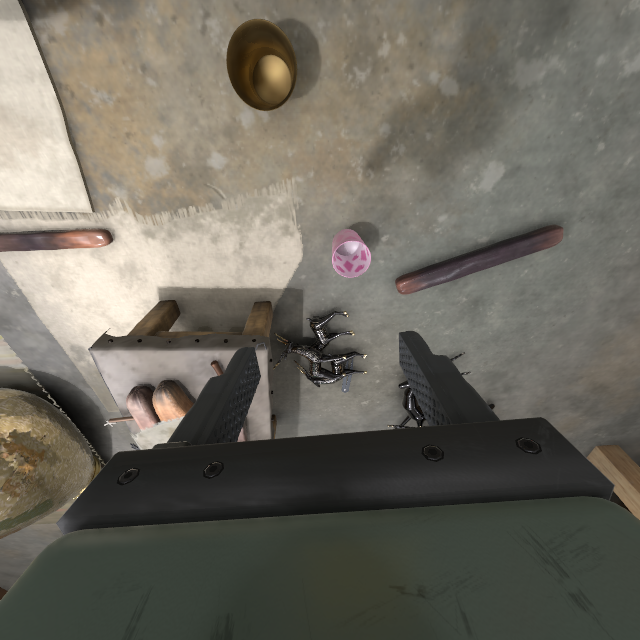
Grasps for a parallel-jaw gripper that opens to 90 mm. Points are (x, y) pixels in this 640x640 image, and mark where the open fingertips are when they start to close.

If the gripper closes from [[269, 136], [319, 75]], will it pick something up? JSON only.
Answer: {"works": false, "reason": "slips"}

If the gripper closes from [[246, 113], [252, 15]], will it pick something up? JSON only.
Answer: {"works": true}

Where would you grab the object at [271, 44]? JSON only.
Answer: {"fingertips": [[240, 104], [291, 36]]}

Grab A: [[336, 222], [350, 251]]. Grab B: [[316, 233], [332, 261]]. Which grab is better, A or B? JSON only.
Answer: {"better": "A", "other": "slips"}

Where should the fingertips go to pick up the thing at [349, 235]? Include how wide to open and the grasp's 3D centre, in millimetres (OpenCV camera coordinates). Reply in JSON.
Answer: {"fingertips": [[326, 251], [364, 225]], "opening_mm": 73, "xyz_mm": [41, -133, 474]}

